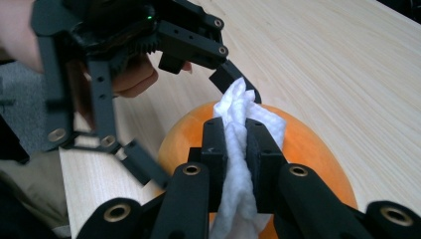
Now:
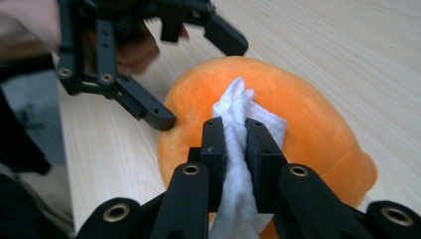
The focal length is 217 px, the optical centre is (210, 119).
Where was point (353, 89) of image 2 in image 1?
[344, 108]
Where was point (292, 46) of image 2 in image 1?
[291, 58]
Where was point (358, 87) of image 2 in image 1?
[348, 106]
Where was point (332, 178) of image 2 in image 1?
hidden
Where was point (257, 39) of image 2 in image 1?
[258, 47]
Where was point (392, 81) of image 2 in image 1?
[377, 104]
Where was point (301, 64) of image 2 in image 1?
[298, 77]
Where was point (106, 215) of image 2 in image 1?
on the gripper
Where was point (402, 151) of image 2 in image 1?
[381, 171]
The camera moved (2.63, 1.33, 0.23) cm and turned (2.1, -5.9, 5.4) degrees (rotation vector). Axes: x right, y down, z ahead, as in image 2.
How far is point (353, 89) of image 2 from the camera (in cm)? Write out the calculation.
In image 1: (344, 108)
Lens distortion: small
With the camera's turn undone = (344, 108) rotated by (-2.1, 5.9, -5.4) degrees = (375, 101)
Shift in x = 375 - 353 = 22 px
Pixels from centre = 375 - 210 = 165 px
Depth = (focal length * move right - pixels from centre * move ahead) / shift = (217 * 2.63 - 165 * 0.23) / 22 = (570.71 - 37.95) / 22 = 532.76 / 22 = 24.2 cm
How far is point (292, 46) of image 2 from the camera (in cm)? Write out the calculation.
In image 1: (291, 58)
Lens distortion: small
With the camera's turn undone = (291, 58) rotated by (-2.1, 5.9, -5.4) degrees = (310, 55)
Shift in x = 310 - 292 = 18 px
Pixels from centre = 310 - 210 = 100 px
Depth = (focal length * move right - pixels from centre * move ahead) / shift = (217 * 2.63 - 100 * 0.23) / 18 = (570.71 - 23) / 18 = 547.71 / 18 = 30.4 cm
